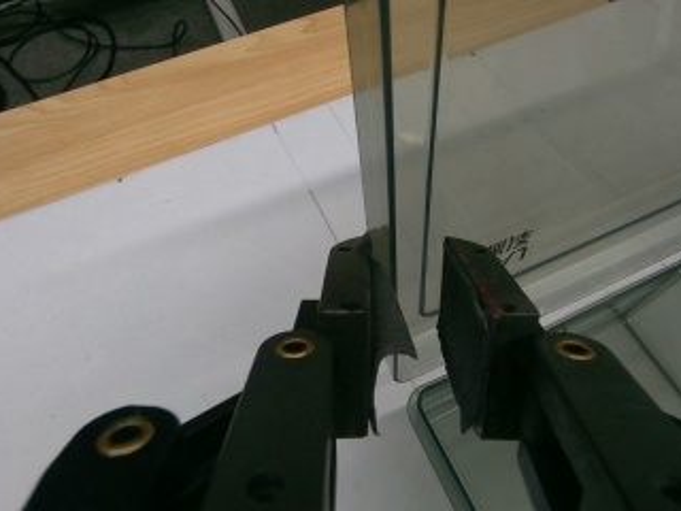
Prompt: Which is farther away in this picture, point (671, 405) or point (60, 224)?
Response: Point (60, 224) is deeper.

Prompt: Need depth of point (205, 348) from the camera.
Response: Close to 18.6 centimeters.

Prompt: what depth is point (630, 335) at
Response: 17.4 centimeters or so.

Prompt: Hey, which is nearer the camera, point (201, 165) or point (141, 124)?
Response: That would be point (201, 165).

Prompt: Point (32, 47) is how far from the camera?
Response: Maybe 136.4 centimeters.

